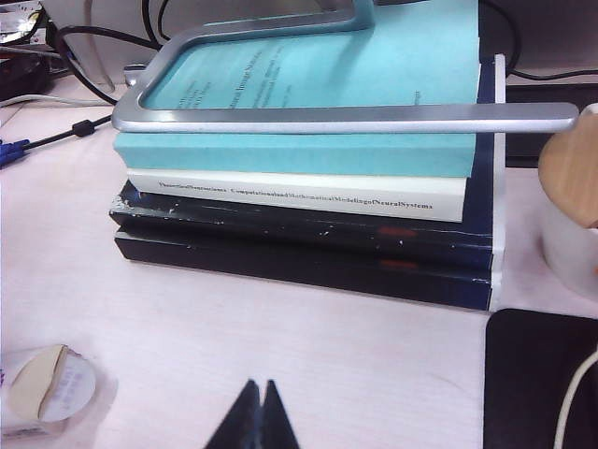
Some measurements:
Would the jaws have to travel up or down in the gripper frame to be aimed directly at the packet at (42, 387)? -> down
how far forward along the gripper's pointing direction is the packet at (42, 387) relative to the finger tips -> 113 millimeters
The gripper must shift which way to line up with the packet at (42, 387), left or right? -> left
